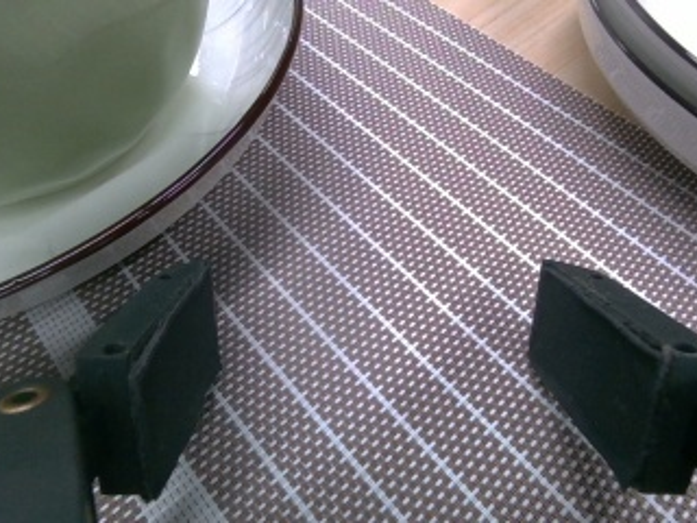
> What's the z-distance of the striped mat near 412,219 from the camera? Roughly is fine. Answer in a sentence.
From the lens, the striped mat near 412,219 is about 124 millimeters away.
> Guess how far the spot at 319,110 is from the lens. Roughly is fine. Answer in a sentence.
The z-distance from the camera to the spot at 319,110 is 143 millimeters.
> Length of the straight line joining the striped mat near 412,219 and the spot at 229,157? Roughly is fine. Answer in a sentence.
In the real scene, the striped mat near 412,219 and the spot at 229,157 are separated by 51 millimeters, point to point.
